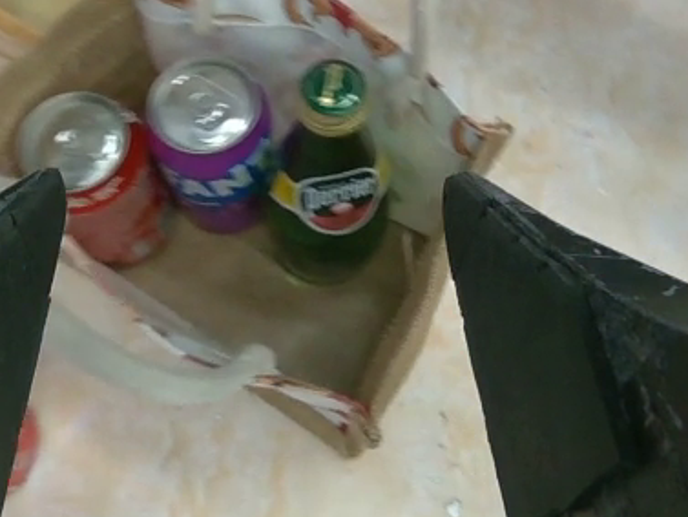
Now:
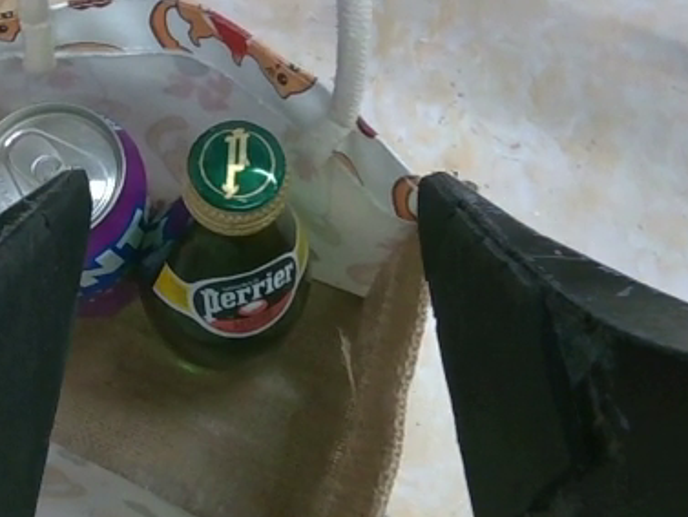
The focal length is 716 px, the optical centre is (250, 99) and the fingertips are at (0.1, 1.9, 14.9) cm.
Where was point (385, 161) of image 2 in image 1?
[447, 107]
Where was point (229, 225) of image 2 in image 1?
[324, 126]
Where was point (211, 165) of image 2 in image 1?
[315, 85]
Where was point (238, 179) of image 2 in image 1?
[333, 95]
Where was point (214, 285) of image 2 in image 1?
[314, 184]
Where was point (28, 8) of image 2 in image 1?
out of view
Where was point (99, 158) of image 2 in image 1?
[240, 99]
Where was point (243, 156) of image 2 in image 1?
[338, 81]
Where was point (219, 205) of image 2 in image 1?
[319, 110]
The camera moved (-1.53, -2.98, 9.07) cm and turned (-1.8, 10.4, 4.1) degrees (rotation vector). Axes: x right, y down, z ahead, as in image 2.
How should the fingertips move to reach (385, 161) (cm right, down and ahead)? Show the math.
In image 1: (447, 107)
Lens distortion: small
Corrected for the turn = (447, 107) rotated by (1.8, -10.4, -4.1) degrees = (312, 75)
Parallax in y = 75 - 161 = -86 px
Pixels from centre = 75 - 99 = -24 px
Depth = (focal length * move down - pixels from centre * move ahead) / parallax = (716 * (-2.98) - (-24) * 9.07) / (-86) = (-2133.68 - (-217.68)) / (-86) = -1916 / (-86) = 22.3 cm
Right of the camera = (x - centre x) * depth / focal length = (385 - 250) * 22.3 / 716 = 4.2 cm
Down from the camera = (y - centre y) * depth / focal length = (161 - 99) * 22.3 / 716 = 1.9 cm
Offset = (right, down, depth) - fingertips = (4.2, 1.9, 22.3) - (0.1, 1.9, 14.9) = (4.1, 0.0, 7.4) cm
Would the fingertips close on that exact spot? no
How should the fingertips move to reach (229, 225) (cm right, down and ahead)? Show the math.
In image 1: (324, 126)
Lens distortion: small
Corrected for the turn = (324, 126) rotated by (1.8, -10.4, -4.1) degrees = (195, 103)
Parallax in y = 103 - 225 = -122 px
Pixels from centre = 103 - 99 = 4 px
Depth = (focal length * move down - pixels from centre * move ahead) / parallax = (716 * (-2.98) - 4 * 9.07) / (-122) = (-2133.68 - 36.28) / (-122) = -2169.96 / (-122) = 17.8 cm
Right of the camera = (x - centre x) * depth / focal length = (229 - 250) * 17.8 / 716 = -0.5 cm
Down from the camera = (y - centre y) * depth / focal length = (225 - 99) * 17.8 / 716 = 3.1 cm
Offset = (right, down, depth) - fingertips = (-0.5, 3.1, 17.8) - (0.1, 1.9, 14.9) = (-0.6, 1.2, 2.9) cm
Would the fingertips close on that exact spot? no
